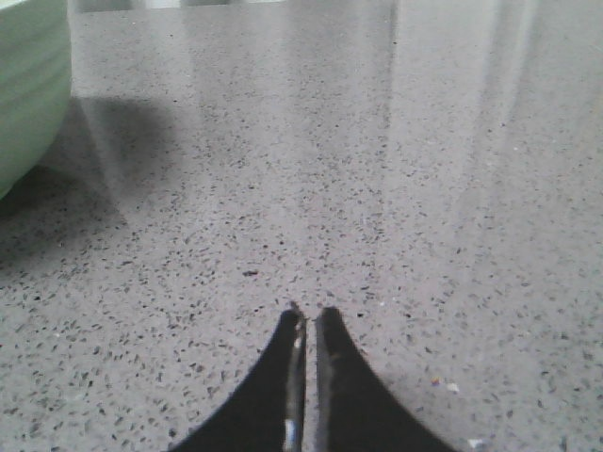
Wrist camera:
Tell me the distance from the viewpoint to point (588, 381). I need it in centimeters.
14.9 centimeters
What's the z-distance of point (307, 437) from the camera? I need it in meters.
0.092 meters
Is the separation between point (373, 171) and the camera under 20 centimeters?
no
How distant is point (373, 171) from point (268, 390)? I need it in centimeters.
19.2 centimeters
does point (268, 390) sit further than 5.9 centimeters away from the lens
yes
